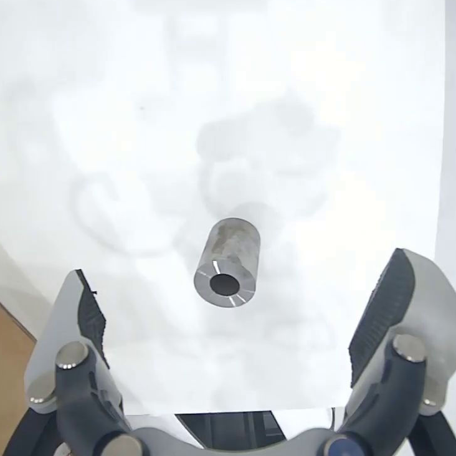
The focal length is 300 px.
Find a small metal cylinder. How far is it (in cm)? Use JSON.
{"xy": [227, 271], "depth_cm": 17.3}
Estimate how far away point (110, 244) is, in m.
0.234
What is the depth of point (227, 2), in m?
0.138
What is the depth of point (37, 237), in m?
0.236
